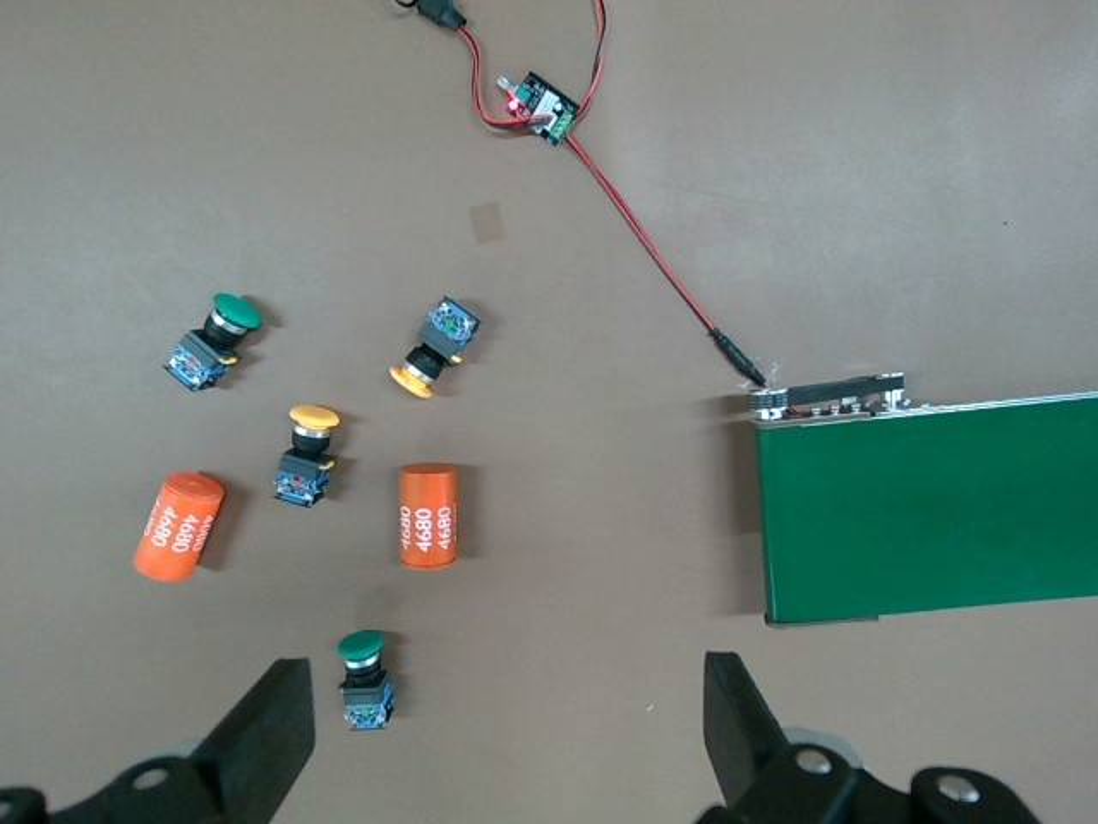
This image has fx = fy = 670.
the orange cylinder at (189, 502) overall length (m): 0.089
